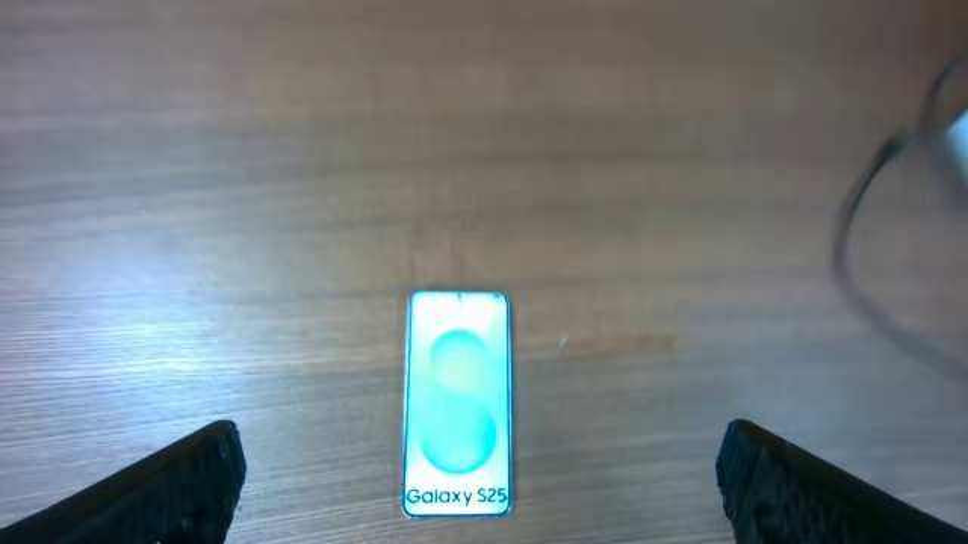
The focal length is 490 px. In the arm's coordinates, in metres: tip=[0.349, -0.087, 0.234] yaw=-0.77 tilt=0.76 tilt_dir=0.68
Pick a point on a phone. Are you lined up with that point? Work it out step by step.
Phone: pixel (459, 319)
Where the gripper would land if it went straight down: (440, 429)
Gap right in the image ≈ 0.010 m
Gap up in the image ≈ 0.073 m
Image right, in the arm's axes = (cos(yaw), sin(yaw)) = (cos(-0.77), sin(-0.77)) = (0.718, -0.696)
Image up, in the arm's axes = (-sin(yaw), cos(yaw)) = (0.696, 0.718)
Move = gap right × image right + gap up × image up = 0.010 × (0.718, -0.696) + 0.073 × (0.696, 0.718) = (0.058, 0.045) m
New position = tip + move = (0.349, -0.087) + (0.058, 0.045) = (0.407, -0.042) m
Length of the move = √(0.058² + 0.045²) = 0.073 m
Lined up (within 0.02 m)? 0.073 ≥ 0.02, so no
